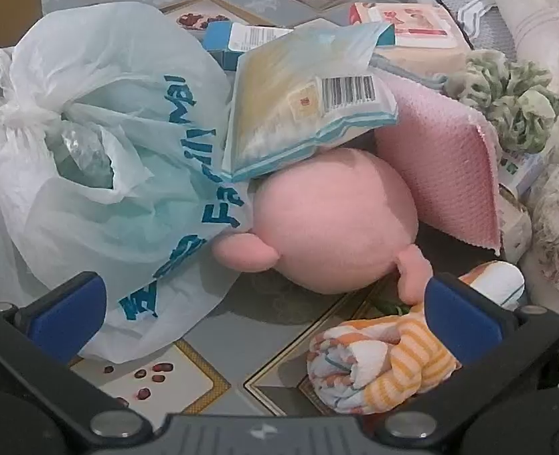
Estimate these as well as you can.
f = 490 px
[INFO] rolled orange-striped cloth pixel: 382,361
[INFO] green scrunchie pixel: 511,92
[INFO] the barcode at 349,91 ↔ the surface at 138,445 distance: 9.0 inches
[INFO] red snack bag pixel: can't see any red snack bag
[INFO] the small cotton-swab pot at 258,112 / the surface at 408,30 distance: small cotton-swab pot not visible
